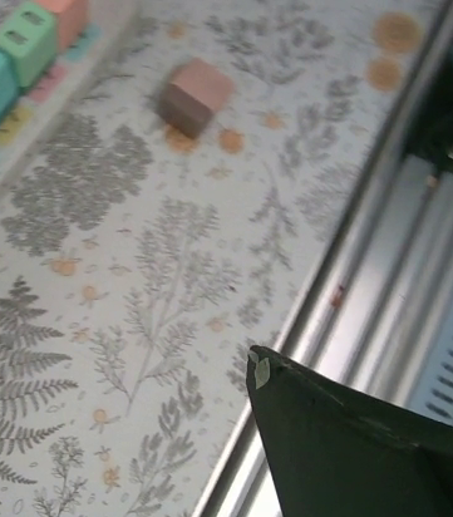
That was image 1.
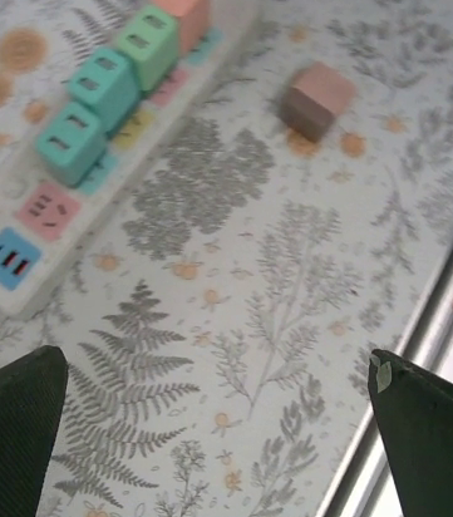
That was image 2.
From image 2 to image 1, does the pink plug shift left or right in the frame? Left.
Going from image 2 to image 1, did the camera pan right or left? Right.
